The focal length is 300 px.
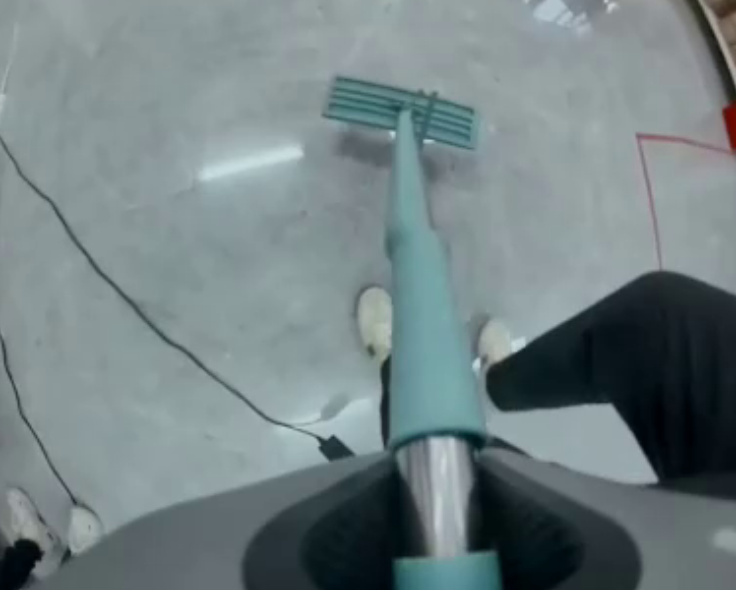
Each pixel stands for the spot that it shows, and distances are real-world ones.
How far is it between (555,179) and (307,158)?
2.257 ft

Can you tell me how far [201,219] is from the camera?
59.9cm

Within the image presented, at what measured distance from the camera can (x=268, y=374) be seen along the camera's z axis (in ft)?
2.080

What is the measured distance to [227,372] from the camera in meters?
0.614

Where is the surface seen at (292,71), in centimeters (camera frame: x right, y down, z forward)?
(-19.4, -52.3, 61.8)

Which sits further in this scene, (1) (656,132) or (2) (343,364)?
(1) (656,132)

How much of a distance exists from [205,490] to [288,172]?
75.5 cm

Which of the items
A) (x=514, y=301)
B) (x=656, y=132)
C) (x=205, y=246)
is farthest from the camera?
(x=656, y=132)

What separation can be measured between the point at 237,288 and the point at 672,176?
168.3 cm

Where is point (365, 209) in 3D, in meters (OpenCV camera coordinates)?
(-0.009, -0.192, 0.658)

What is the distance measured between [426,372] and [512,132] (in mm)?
872

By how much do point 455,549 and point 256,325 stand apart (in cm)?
62.1

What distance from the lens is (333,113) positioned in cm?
56.0

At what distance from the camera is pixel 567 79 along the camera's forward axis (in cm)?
74.4

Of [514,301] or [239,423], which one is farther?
[514,301]

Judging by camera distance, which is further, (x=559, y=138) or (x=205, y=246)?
(x=559, y=138)

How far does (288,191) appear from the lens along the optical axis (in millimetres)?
629

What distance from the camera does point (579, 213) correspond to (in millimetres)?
755

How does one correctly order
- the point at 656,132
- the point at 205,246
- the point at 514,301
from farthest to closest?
the point at 656,132
the point at 514,301
the point at 205,246

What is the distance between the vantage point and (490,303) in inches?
28.09

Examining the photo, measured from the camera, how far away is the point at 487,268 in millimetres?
709

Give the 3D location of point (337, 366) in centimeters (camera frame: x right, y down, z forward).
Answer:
(-7.1, 16.1, 66.0)

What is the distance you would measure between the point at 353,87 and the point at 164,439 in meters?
0.857
